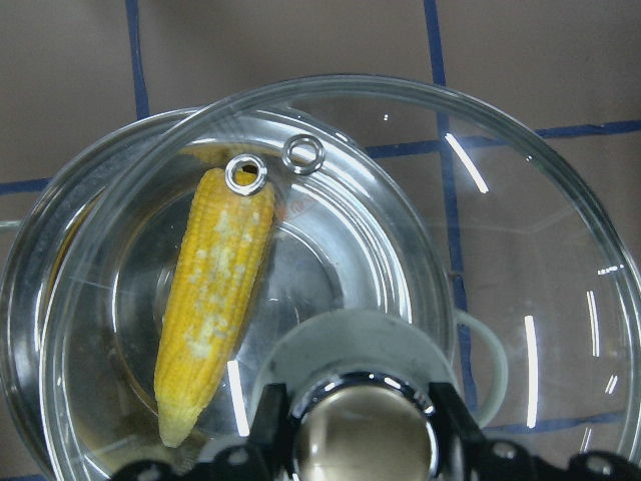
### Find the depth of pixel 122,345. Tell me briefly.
0.260 m, roughly.

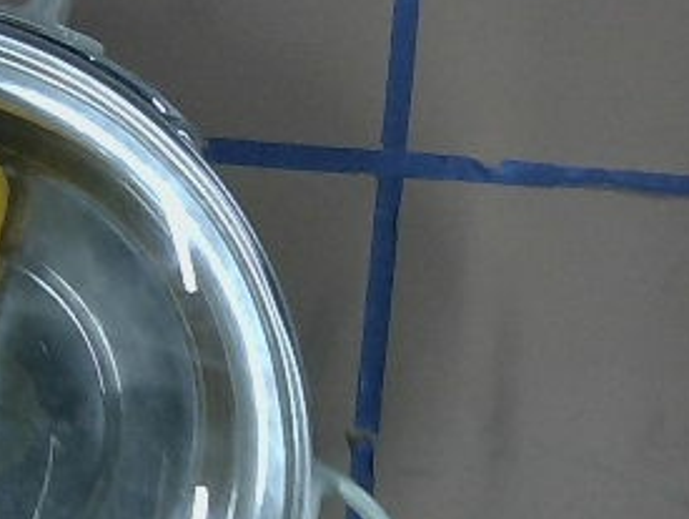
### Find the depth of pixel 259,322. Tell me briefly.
0.309 m, roughly.

